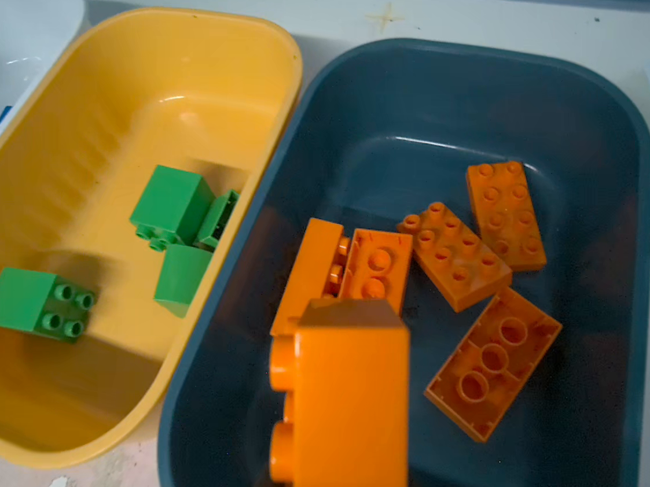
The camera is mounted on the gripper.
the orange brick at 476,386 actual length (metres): 0.065
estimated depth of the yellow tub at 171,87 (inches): 11.7
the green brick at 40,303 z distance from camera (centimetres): 21.7
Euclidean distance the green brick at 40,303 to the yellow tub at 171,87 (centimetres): 17.1
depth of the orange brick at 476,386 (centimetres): 18.3
